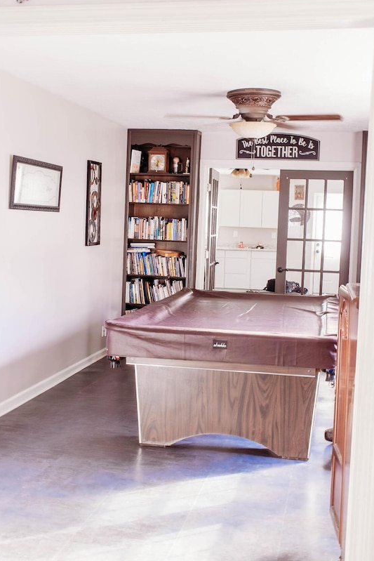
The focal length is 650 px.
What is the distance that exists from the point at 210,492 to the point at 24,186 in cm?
266

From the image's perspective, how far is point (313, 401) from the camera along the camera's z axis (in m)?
4.02

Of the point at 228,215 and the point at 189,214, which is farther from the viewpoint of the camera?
the point at 228,215

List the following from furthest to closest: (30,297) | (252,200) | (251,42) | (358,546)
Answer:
1. (252,200)
2. (30,297)
3. (251,42)
4. (358,546)

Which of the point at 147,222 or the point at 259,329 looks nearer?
the point at 259,329

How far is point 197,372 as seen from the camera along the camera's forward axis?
4132mm

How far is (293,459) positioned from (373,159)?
2483mm

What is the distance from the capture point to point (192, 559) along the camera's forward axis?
2.81 metres

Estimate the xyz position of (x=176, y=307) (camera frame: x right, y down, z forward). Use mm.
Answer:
(-81, 204, 5026)

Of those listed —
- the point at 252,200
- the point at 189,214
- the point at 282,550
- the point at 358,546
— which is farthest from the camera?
the point at 252,200

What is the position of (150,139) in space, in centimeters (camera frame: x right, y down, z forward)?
(-41, -158, 728)

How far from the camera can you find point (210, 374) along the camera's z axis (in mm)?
4122

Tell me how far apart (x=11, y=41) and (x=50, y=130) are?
1758 millimetres

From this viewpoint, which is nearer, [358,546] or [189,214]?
[358,546]

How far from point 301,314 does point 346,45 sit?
7.15 ft

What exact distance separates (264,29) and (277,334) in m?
1.94

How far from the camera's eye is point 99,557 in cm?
281

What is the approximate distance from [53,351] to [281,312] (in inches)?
78.8

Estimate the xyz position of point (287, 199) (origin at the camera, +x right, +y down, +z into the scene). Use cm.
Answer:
(113, -91, 738)

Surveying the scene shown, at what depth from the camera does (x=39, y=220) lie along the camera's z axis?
17.3ft

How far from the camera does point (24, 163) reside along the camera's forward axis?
4877mm

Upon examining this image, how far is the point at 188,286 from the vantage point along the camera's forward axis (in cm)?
739

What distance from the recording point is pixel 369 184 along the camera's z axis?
2.20 meters
